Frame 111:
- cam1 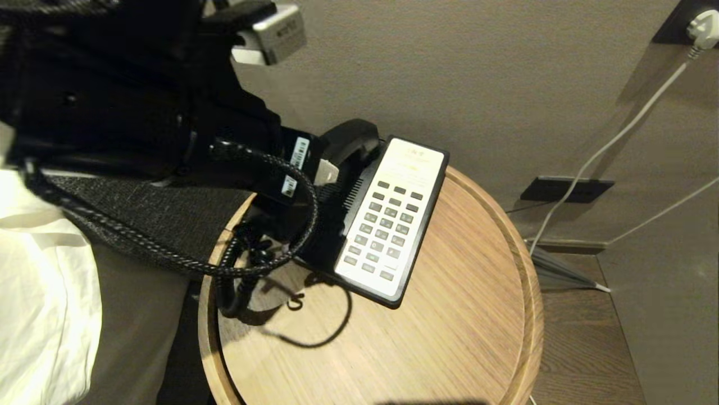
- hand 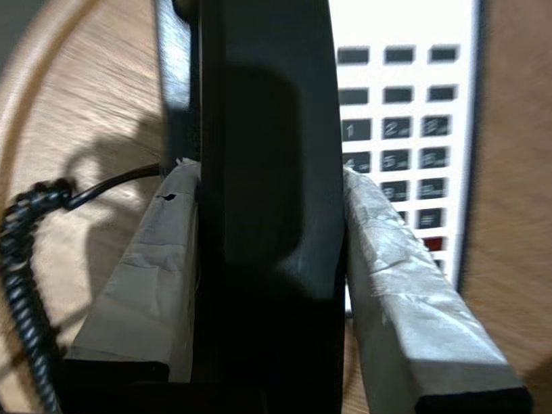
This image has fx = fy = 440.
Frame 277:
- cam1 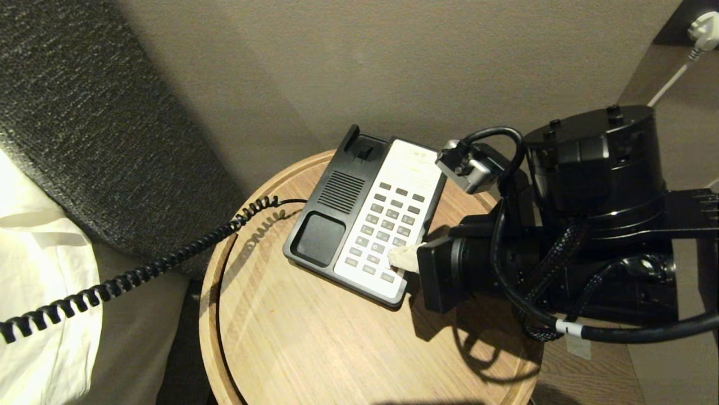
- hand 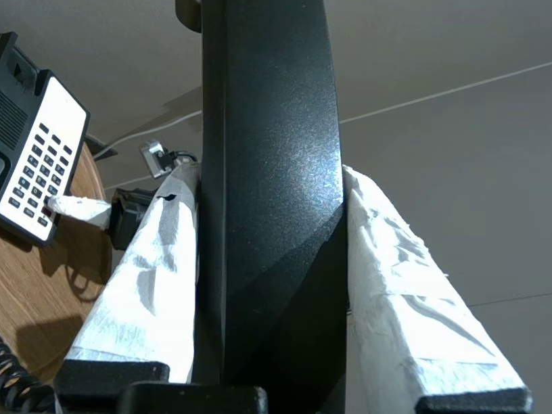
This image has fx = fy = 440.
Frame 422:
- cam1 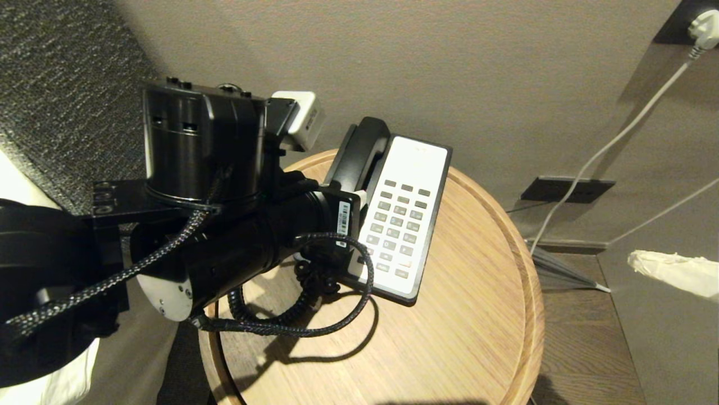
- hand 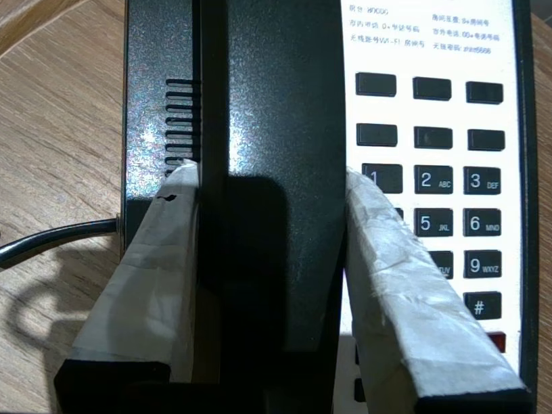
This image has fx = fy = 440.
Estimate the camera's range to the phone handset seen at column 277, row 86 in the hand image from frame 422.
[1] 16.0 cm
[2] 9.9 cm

2

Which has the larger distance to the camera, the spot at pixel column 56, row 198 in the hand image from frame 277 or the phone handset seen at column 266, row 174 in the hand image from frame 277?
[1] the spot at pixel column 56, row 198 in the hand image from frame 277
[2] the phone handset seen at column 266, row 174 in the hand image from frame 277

1

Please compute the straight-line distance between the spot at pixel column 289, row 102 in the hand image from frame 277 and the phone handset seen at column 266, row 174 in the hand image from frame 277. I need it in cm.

1.9 cm

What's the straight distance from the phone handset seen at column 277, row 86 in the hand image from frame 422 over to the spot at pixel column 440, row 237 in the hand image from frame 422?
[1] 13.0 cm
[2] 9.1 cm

2

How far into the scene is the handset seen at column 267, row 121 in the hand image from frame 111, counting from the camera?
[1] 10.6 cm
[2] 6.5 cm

1

